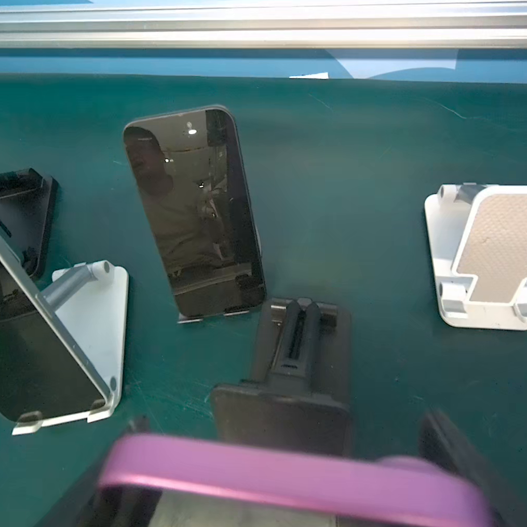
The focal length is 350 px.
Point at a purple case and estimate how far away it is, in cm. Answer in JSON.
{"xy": [397, 490], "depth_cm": 5.6}
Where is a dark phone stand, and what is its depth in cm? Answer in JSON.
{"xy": [17, 194], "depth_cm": 35.9}
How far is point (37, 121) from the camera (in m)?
0.428
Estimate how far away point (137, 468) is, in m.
0.063
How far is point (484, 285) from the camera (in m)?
0.242
